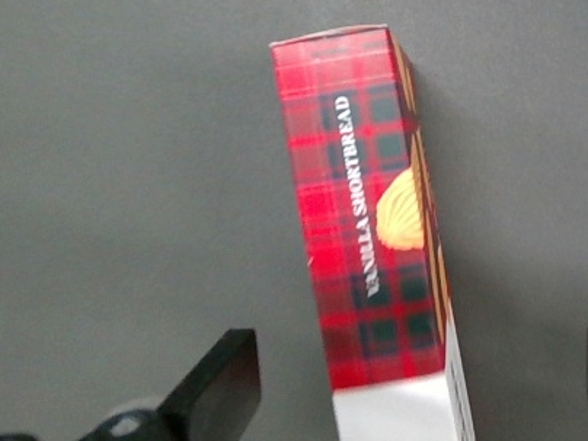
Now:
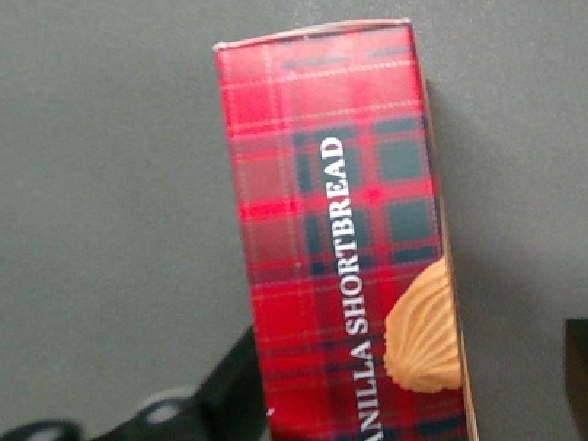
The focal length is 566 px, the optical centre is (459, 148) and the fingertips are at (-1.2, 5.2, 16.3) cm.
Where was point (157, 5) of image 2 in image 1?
[212, 13]
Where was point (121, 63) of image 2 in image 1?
[188, 57]
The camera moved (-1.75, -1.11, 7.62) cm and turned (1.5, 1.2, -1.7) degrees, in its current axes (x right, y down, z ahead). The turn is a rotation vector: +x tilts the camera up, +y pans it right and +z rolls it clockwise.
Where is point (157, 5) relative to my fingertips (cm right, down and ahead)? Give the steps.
In image 1: (212, 13)
Lens distortion: small
Without the rotation = (212, 13) rotated by (-1.5, -1.2, 1.7) degrees = (203, 20)
Parallax in x = 203 - 157 = 46 px
Pixels from centre = 203 - 459 = -256 px
Depth = (focal length × move right - pixels from centre × move ahead) / parallax = (566 × (-1.75) - (-256) × 7.62) / 46 = (-990.5 - (-1950.72)) / 46 = 960.22 / 46 = 20.9 cm
Right of the camera = (x - centre x) × depth / focal length = (157 - 459) × 20.9 / 566 = -11.2 cm
Down from the camera = (y - centre y) × depth / focal length = (5 - 148) × 20.9 / 566 = -5.3 cm
From the fingertips = (right, down, depth) - fingertips = (-11.2, -5.3, 20.9) - (-1.2, 5.2, 16.3) = (-10.0, -10.5, 4.6) cm
Between the fingers? no
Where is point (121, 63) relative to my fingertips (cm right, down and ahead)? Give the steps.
In image 1: (188, 57)
Lens distortion: small
Without the rotation = (188, 57) rotated by (-1.5, -1.2, 1.7) degrees = (177, 63)
Parallax in x = 177 - 121 = 56 px
Pixels from centre = 177 - 459 = -282 px
Depth = (focal length × move right - pixels from centre × move ahead) / parallax = (566 × (-1.75) - (-282) × 7.62) / 56 = (-990.5 - (-2148.84)) / 56 = 1158.34 / 56 = 20.7 cm
Right of the camera ≈ -12.5 cm
Down from the camera ≈ -3.2 cm
From the fingertips = (right, down, depth) - fingertips = (-12.5, -3.2, 20.7) - (-1.2, 5.2, 16.3) = (-11.3, -8.4, 4.4) cm
Between the fingers? no
